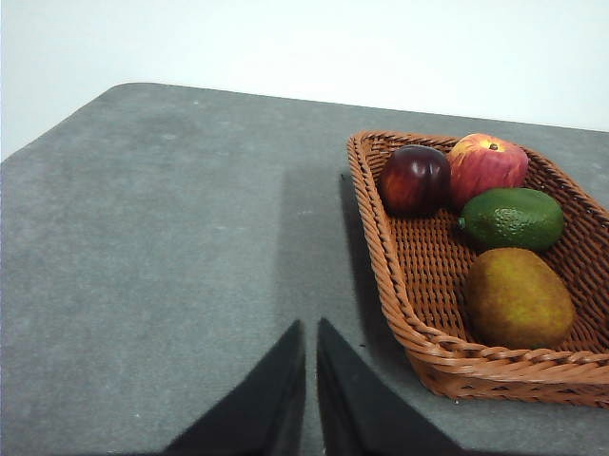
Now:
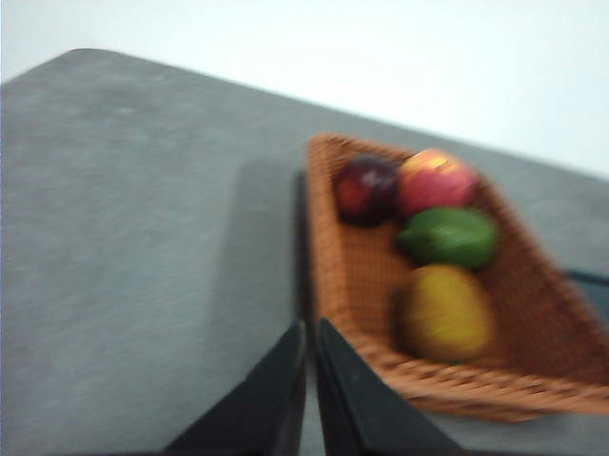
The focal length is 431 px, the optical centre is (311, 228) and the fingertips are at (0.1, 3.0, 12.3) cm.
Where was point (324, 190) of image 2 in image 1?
[368, 187]
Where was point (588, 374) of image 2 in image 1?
out of view
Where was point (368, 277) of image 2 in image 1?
[429, 269]
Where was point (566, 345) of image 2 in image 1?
out of view
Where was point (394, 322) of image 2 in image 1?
[465, 311]
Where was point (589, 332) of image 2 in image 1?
out of view
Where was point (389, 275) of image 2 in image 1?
[452, 265]
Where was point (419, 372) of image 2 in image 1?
[498, 359]
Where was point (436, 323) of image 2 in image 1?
[510, 309]
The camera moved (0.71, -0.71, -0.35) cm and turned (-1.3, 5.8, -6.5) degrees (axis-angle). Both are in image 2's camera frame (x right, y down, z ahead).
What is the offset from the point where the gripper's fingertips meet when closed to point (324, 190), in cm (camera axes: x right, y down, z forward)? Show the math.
Match in image 1: (368, 187)
Lens distortion: small
With the camera's turn undone = (368, 187) rotated by (1.3, -5.8, 6.5) degrees = (329, 182)
Parallax in y = 182 - 190 = -8 px, too small to triangulate
Depth ≈ 34.6 cm
Right of the camera = (x - centre x) * depth / focal length = (324 - 311) * 34.6 / 431 = 1.0 cm
Down from the camera = (y - centre y) * depth / focal length = (190 - 228) * 34.6 / 431 = -3.1 cm
Offset = (right, down, depth) - fingertips = (1.0, -3.1, 34.6) - (0.1, 3.0, 12.3) = (0.9, -6.1, 22.3) cm
Is that point where the fingertips would close? no
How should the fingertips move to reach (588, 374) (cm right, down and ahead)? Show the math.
Match in image 1: out of view, so can't triangulate
Depth ≈ 26.7 cm
Right of the camera = (x - centre x) * depth / focal length = (588 - 311) * 26.7 / 431 = 17.2 cm
Down from the camera = (y - centre y) * depth / focal length = (374 - 228) * 26.7 / 431 = 9.0 cm
Offset = (right, down, depth) - fingertips = (17.2, 9.0, 26.7) - (0.1, 3.0, 12.3) = (17.1, 6.0, 14.4) cm
Is that point where the fingertips would close? no
